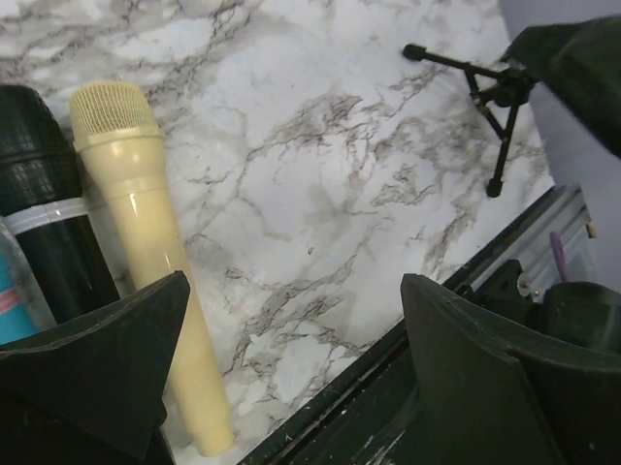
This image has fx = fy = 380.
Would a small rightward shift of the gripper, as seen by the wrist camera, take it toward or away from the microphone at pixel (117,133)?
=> Away from.
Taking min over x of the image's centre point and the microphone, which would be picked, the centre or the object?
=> The object.
